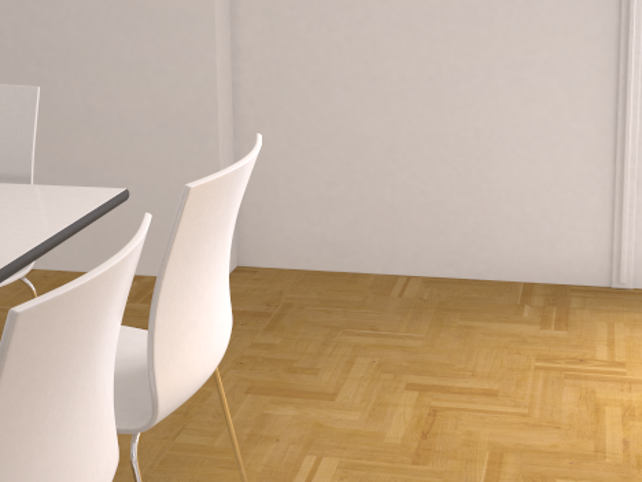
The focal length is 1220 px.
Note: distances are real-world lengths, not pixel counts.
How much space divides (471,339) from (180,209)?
6.57 ft

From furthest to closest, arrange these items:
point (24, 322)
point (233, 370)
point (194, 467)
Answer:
point (233, 370) → point (194, 467) → point (24, 322)

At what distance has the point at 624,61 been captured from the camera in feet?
13.8

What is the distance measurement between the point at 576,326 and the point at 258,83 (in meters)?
1.47

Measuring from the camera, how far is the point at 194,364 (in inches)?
94.1

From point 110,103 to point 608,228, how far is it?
1.89m

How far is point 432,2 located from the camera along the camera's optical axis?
4.32 m

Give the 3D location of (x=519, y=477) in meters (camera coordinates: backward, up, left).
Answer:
(-3.08, -0.58, -0.49)

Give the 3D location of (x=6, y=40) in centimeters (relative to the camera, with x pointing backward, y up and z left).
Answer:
(-454, 76, 119)

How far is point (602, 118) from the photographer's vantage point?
14.1 ft

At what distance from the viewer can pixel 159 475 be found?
311cm

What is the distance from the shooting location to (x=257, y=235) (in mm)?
4727

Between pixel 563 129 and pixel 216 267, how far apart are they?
222 centimetres

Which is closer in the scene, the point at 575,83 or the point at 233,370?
the point at 233,370

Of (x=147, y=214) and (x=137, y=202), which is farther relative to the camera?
(x=137, y=202)

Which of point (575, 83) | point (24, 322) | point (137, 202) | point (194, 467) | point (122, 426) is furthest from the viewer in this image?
point (137, 202)

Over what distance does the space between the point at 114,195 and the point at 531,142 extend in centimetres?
195

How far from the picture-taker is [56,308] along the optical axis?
5.25 feet

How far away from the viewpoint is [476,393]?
3572 millimetres

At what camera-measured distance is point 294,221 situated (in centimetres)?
468

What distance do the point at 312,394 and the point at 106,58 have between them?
1625 mm

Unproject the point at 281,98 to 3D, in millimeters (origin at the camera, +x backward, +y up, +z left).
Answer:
(-4552, 537, 147)

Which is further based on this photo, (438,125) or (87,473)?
(438,125)
